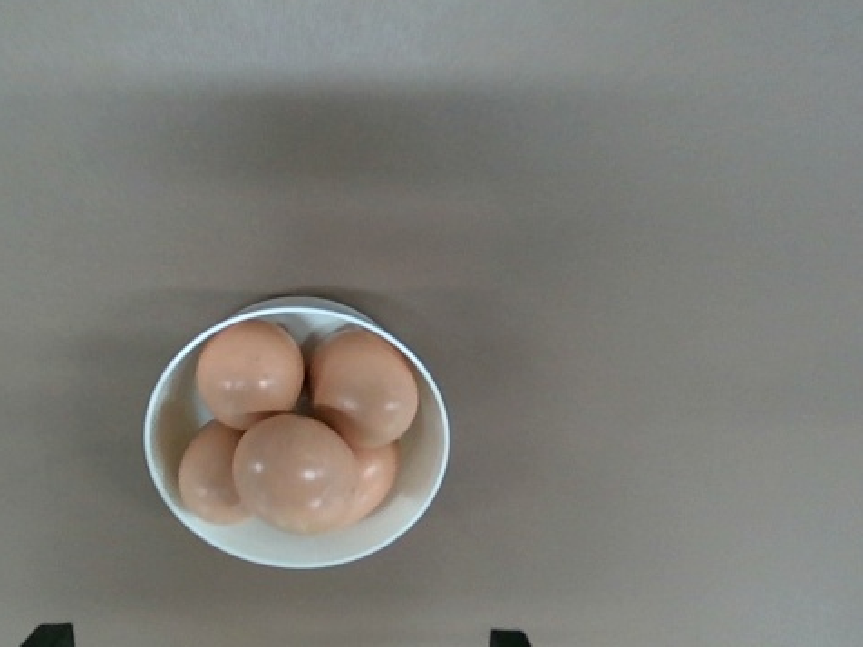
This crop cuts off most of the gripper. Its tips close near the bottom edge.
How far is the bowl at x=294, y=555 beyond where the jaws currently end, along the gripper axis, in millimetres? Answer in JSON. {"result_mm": 134}
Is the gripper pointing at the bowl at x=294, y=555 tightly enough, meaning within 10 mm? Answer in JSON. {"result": false}
